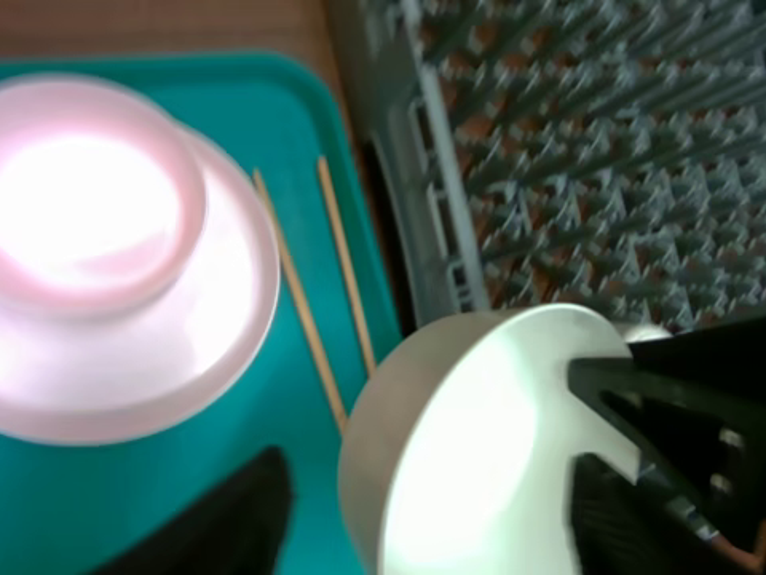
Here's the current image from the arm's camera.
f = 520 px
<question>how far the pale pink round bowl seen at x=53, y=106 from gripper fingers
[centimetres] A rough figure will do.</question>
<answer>Straight-line range from the fingertips to the pale pink round bowl seen at x=53, y=106: 31 centimetres.</answer>
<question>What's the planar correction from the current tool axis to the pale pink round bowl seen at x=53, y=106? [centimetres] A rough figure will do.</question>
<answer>In the end effector's frame, pointing the fingers straight at the pale pink round bowl seen at x=53, y=106 calls for a shift of 21 centimetres left and 4 centimetres up.</answer>
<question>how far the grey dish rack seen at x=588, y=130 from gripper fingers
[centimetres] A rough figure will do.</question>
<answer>Straight-line range from the fingertips to the grey dish rack seen at x=588, y=130: 42 centimetres.</answer>
